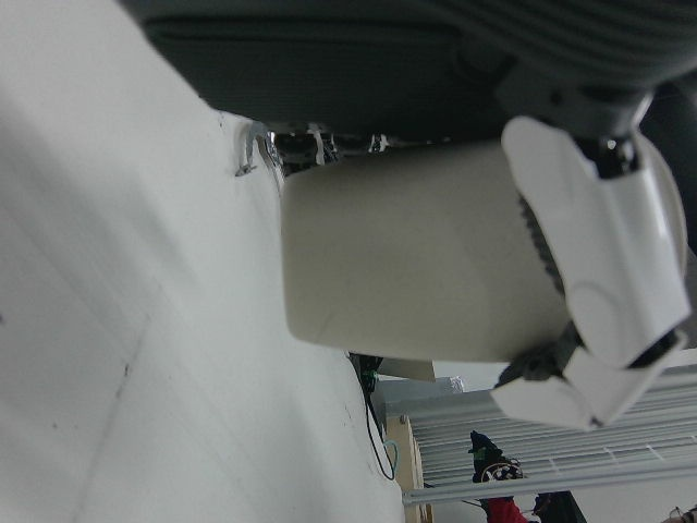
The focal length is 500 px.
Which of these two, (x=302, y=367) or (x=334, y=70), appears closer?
(x=334, y=70)

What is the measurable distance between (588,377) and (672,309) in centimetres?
2.2

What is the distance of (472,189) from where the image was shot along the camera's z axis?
109mm

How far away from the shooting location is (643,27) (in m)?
0.055

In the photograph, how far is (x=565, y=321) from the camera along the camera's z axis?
10.9 cm

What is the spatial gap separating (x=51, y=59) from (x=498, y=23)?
0.253 meters

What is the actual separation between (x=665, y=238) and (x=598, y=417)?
4.0 cm

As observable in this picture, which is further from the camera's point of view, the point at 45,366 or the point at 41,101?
the point at 41,101

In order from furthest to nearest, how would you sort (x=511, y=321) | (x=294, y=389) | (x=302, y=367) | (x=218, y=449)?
1. (x=302, y=367)
2. (x=294, y=389)
3. (x=218, y=449)
4. (x=511, y=321)

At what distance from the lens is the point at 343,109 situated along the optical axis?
94mm

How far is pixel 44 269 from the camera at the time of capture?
219 millimetres

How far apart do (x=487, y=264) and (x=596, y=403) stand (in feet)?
0.113

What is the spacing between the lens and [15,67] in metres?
0.218

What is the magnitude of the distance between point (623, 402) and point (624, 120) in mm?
53

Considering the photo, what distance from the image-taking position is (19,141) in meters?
0.214

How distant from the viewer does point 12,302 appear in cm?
19.9

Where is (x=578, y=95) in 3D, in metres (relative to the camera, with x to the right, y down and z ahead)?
(0.030, -0.022, 0.067)

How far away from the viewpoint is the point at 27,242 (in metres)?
0.211

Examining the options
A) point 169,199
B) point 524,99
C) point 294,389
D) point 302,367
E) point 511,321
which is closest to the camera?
point 524,99

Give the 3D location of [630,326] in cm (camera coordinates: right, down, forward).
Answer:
(4.4, 1.1, 7.9)

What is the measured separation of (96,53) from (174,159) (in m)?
0.089

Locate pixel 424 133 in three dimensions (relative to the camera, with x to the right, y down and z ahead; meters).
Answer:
(0.015, -0.025, 0.099)

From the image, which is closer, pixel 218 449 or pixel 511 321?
pixel 511 321
